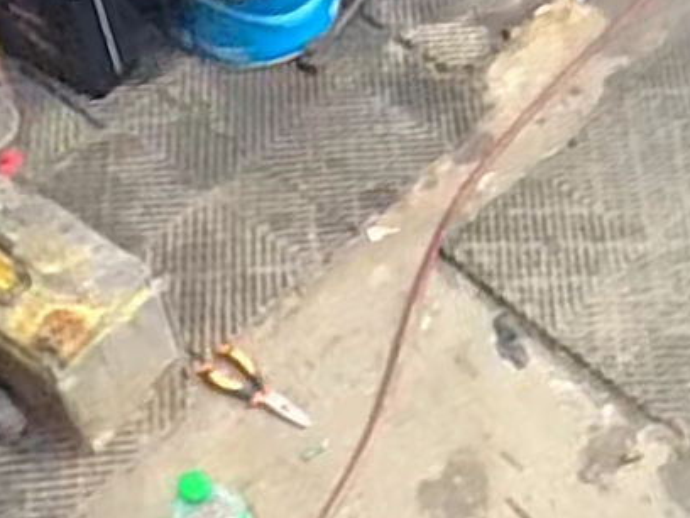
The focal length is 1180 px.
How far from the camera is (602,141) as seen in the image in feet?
5.340

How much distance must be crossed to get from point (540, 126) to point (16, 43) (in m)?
0.740

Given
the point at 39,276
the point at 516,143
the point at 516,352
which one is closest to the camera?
the point at 39,276

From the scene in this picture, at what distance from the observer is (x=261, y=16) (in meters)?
1.690

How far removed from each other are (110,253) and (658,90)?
79.9 centimetres

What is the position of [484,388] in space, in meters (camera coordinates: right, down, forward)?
(0.173, 0.160, 1.445)

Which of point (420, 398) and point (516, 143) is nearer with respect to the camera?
point (420, 398)

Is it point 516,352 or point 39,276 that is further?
point 516,352

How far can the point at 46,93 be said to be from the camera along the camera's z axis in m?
1.716

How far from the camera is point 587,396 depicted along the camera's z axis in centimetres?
141.2

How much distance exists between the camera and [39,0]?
1.654 metres

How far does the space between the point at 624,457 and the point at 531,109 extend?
558 millimetres

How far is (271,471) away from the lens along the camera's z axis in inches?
55.26

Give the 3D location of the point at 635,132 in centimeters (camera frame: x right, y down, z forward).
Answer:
(40.1, -17.5, 162.0)

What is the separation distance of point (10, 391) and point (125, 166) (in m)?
0.385

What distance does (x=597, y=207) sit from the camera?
156.9cm

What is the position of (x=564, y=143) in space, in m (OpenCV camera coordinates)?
(0.307, -0.162, 1.647)

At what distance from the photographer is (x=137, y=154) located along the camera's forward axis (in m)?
1.669

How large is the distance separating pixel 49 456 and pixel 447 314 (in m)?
0.517

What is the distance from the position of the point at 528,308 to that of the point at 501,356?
0.247ft

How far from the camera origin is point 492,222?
1.573 metres

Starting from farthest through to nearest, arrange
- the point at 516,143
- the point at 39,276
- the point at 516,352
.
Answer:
1. the point at 516,143
2. the point at 516,352
3. the point at 39,276

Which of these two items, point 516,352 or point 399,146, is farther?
point 399,146
